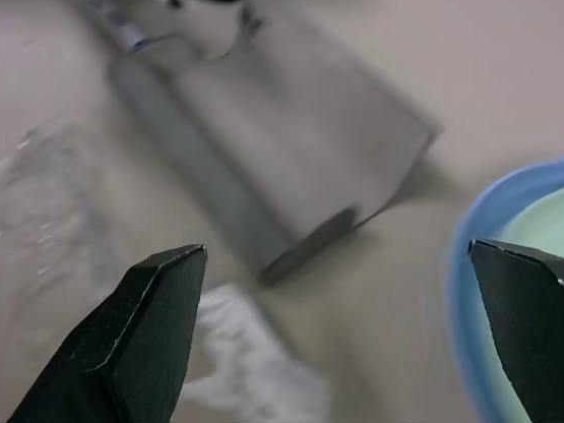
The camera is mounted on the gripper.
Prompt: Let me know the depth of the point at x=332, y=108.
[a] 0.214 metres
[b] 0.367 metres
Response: [a]

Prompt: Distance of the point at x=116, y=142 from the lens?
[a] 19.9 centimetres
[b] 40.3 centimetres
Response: [a]

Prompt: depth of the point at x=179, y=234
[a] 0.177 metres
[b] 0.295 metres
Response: [a]

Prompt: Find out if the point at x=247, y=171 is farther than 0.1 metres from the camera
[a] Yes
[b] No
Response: [a]

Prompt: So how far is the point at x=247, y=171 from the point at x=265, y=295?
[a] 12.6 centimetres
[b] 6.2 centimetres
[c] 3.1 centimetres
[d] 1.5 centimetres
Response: [b]

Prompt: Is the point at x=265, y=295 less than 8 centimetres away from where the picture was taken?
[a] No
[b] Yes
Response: [a]

